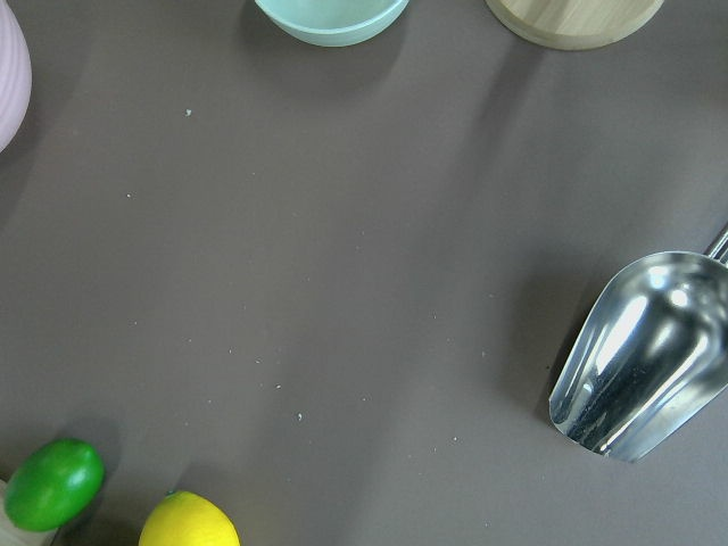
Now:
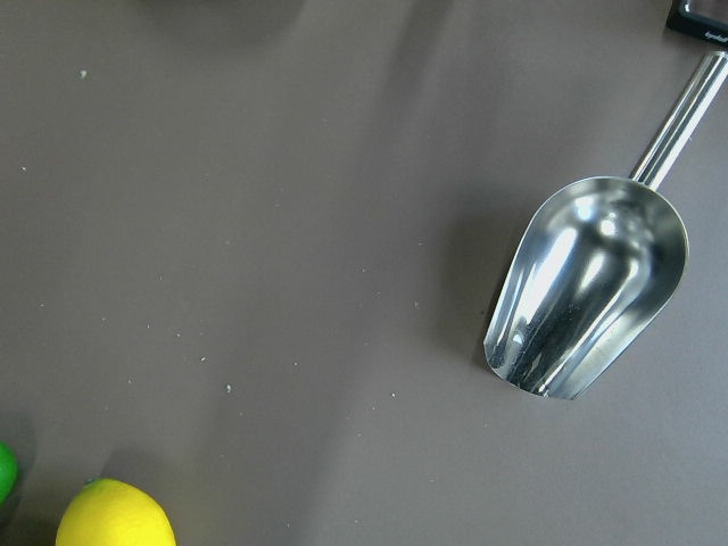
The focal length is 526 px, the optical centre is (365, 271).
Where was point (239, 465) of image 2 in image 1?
[304, 490]
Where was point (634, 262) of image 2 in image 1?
[703, 334]
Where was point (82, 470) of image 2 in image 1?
[160, 479]
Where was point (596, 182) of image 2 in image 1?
[672, 255]
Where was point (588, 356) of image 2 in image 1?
[652, 422]
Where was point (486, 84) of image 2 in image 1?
[566, 147]
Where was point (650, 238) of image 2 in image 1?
[721, 313]
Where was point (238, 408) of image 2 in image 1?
[307, 436]
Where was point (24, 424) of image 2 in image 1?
[111, 431]
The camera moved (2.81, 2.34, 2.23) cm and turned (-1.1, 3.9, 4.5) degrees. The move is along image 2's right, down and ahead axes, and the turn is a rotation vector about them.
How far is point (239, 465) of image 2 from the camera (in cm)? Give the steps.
In image 1: (304, 490)
Lens distortion: small
With the camera's turn undone = (304, 490) rotated by (1.1, -3.9, -4.5) degrees = (285, 486)
Disparity in x = 285 − 239 = 46 px
Pixels from centre = 285 − 365 = -80 px
Depth = (focal length × move right − pixels from centre × move ahead) / disparity = (526 × 2.81 − (-80) × 2.23) / 46 = (1478.06 − (-178.4)) / 46 = 1656.46 / 46 = 36.0 cm
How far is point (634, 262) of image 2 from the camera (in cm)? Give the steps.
In image 1: (703, 334)
Lens distortion: small
With the camera's turn undone = (703, 334) rotated by (1.1, -3.9, -4.5) degrees = (657, 297)
Disparity in y = 297 − 262 = 35 px
Pixels from centre = 297 − 271 = 26 px
Depth = (focal length × move down − pixels from centre × move ahead) / disparity = (526 × 2.34 − 26 × 2.23) / 35 = (1230.84 − 57.98) / 35 = 1172.86 / 35 = 33.5 cm
